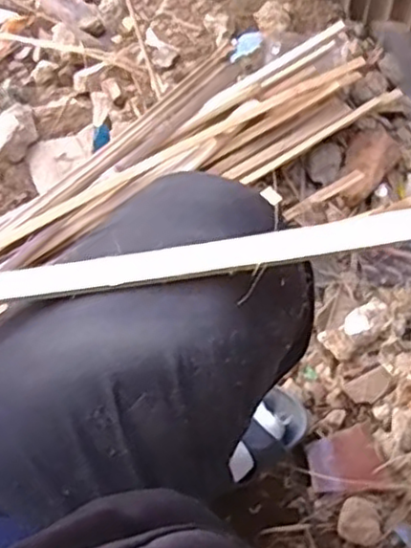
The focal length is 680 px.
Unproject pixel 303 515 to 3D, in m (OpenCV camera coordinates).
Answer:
(0.112, 0.276, 0.763)

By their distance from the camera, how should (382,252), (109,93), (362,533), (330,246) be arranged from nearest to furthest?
(330,246) → (362,533) → (382,252) → (109,93)

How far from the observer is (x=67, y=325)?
44.8 centimetres

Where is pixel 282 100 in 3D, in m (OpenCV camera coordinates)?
(0.099, -0.219, 0.872)

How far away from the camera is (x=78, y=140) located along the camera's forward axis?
978mm

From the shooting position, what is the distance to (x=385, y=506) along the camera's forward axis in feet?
2.480

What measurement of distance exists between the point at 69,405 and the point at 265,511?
1.392 ft

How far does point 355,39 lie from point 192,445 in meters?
0.717

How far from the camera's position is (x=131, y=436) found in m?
0.437

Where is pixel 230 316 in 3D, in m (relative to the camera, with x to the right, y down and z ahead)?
(0.018, 0.028, 0.452)

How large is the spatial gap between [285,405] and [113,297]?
408 mm

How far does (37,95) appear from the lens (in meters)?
1.044

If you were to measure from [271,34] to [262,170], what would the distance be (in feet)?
0.727

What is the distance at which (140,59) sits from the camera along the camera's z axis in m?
0.985

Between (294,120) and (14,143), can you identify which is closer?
(294,120)

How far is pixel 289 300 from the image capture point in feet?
1.582

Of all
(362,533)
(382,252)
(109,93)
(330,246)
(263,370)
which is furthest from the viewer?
(109,93)

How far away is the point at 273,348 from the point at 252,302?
0.134 feet

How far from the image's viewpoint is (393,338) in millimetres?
822

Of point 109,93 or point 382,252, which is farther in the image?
point 109,93

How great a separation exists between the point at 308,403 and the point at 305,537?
15.6cm

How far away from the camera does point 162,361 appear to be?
17.42 inches

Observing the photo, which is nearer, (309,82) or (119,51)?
(309,82)
